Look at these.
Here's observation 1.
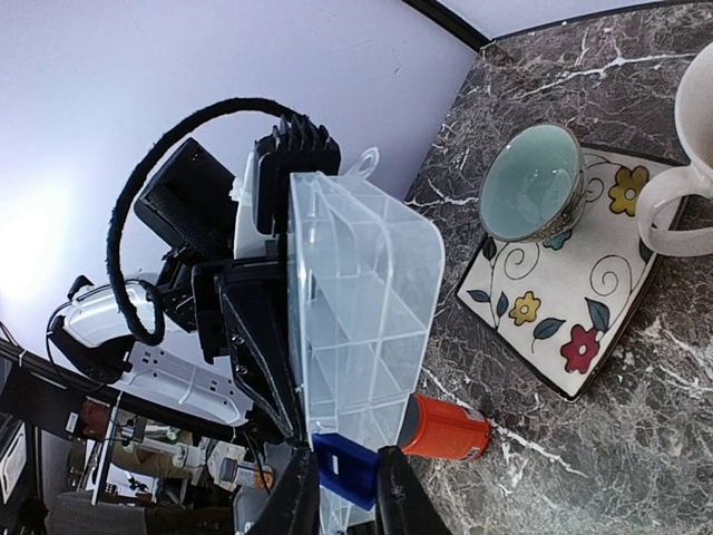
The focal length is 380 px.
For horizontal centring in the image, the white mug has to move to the left.
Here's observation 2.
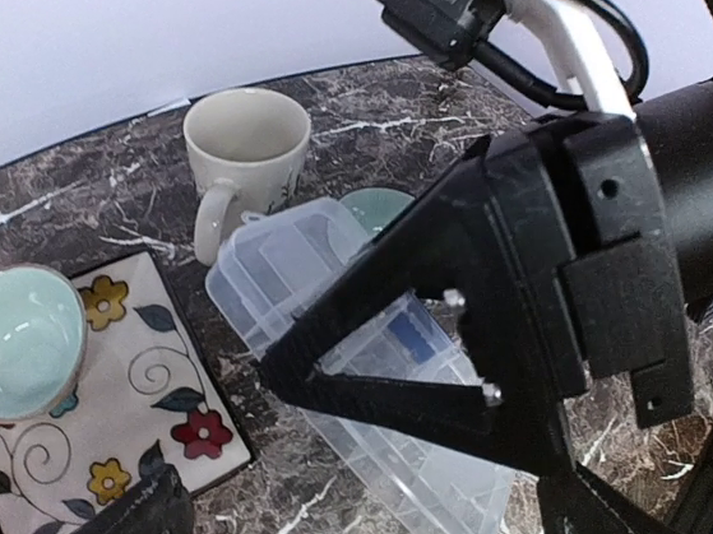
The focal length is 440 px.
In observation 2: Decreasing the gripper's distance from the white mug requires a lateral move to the left.
